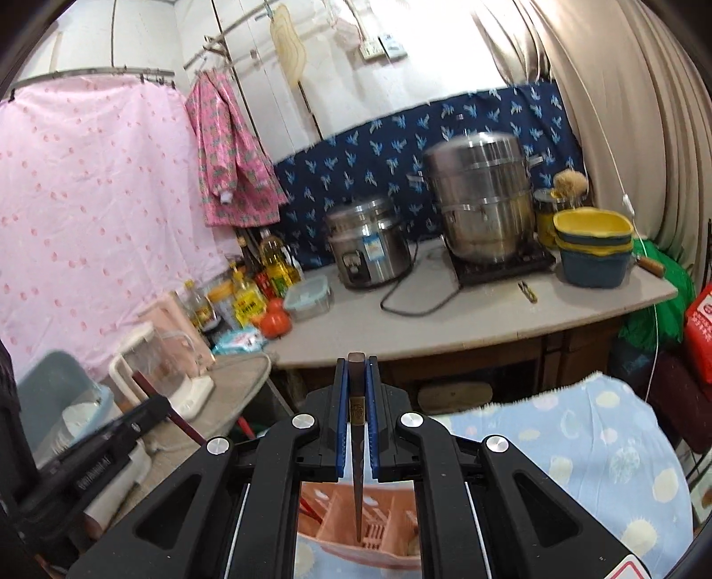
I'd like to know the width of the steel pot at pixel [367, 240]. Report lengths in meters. approx. 0.226 m
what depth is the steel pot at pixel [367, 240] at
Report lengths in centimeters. approx. 78.8 cm
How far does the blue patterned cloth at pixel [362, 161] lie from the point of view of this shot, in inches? approx. 36.8 in
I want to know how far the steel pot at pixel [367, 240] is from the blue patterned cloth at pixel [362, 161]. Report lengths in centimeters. approx. 36.9 cm
